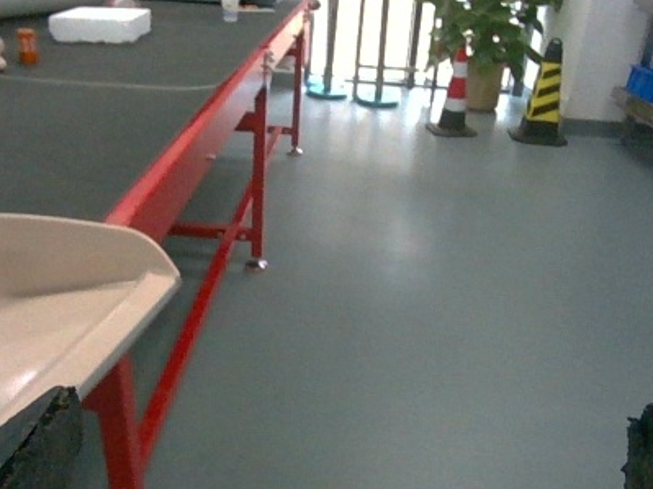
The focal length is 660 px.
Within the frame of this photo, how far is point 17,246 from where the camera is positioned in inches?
14.87

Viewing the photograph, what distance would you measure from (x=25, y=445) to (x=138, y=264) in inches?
12.18

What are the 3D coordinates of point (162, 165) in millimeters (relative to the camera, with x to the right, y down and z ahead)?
(-259, -125, 1021)

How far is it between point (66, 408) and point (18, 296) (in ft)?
1.07

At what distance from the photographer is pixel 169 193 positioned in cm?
102.1

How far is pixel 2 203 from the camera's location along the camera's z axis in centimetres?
86.9

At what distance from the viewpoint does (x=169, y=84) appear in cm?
151.4

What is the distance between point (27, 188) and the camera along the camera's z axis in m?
0.91

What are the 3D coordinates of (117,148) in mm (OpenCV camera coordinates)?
(-355, -164, 1090)

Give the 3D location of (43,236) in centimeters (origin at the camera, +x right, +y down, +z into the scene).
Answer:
(-16.7, -0.5, 37.6)

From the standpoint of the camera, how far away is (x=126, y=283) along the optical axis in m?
0.38

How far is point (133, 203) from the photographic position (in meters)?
0.89

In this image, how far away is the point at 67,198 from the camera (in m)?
0.89

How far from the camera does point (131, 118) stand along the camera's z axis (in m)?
1.25
